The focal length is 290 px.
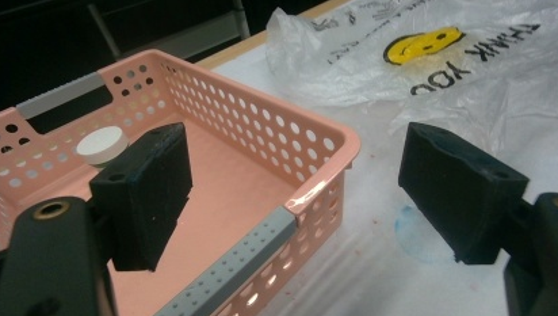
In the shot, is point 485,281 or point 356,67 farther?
point 356,67

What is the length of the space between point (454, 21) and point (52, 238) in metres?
0.54

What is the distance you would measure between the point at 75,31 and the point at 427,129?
5.569 feet

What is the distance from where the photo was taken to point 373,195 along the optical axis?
23.5 cm

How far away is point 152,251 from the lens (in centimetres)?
8.1

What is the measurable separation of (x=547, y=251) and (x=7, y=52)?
1.91 metres

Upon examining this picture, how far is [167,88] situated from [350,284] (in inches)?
11.64

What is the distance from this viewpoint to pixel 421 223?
21.0cm

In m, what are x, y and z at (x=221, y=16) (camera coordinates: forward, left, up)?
(1.746, 0.343, 0.839)

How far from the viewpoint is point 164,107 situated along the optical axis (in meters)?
0.36

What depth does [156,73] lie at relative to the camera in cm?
33.9

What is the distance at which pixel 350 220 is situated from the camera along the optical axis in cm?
22.1

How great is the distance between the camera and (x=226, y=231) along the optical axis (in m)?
0.23

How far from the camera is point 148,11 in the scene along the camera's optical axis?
1.48 metres

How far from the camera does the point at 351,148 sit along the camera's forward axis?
0.16m

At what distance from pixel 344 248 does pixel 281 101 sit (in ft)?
0.37

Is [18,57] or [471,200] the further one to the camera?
[18,57]

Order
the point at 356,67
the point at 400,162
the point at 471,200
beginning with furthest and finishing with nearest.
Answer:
the point at 356,67 → the point at 400,162 → the point at 471,200

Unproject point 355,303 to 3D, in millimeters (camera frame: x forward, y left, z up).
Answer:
(178, -47, -89)

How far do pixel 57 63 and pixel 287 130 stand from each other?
1.68 m

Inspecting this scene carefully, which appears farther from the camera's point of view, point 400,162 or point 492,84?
point 492,84

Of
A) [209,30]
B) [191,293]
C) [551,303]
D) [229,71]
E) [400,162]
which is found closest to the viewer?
[551,303]

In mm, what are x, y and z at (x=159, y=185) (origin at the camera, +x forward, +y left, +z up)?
(85, 35, -8)
